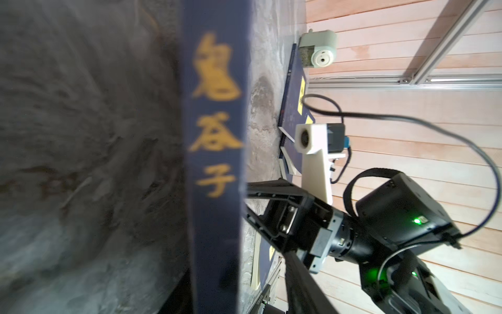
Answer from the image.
[request] Looking at this photo, what's the depth of the book at (295, 115) in mm? Just the number.
[reply] 430
[request] Which way is the book at (295, 115) from the fingertips, left or right, and how far in mm?
[reply] right by 120
